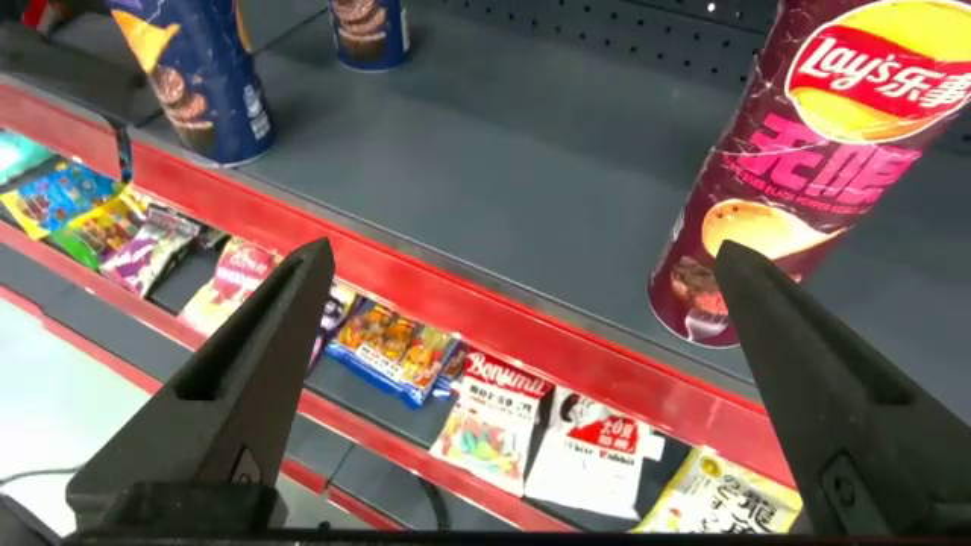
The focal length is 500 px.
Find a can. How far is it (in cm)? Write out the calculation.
Pixel: (187, 38)
Endpoints: (155, 92), (248, 42)
Apparent span = √((248 - 155)² + (92 - 42)²) = 106 px
Actual span ≈ 6.4 cm
Depth = focal length · actual span / apparent span = 500 · 6.4 / 106 = 30.2 cm
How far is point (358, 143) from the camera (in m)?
0.378
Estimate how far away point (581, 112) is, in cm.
42.0
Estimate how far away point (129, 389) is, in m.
1.204
